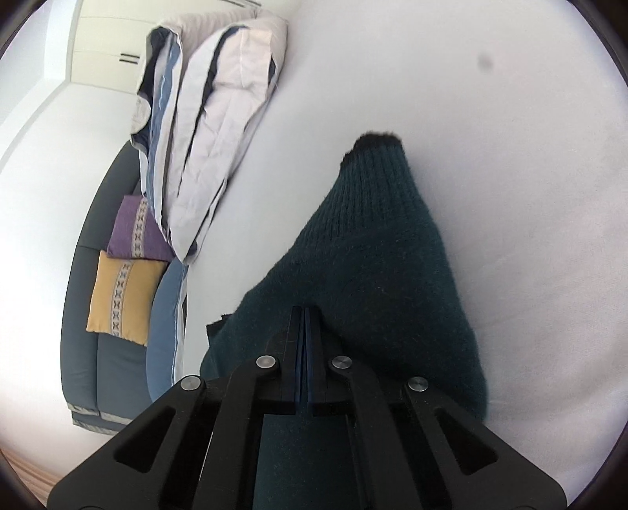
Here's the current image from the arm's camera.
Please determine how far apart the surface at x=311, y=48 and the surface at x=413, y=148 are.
about 31.7 cm
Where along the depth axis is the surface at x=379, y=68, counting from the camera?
about 13.5 cm
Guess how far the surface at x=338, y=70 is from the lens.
about 18.5 cm
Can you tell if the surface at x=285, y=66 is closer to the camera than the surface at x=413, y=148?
no
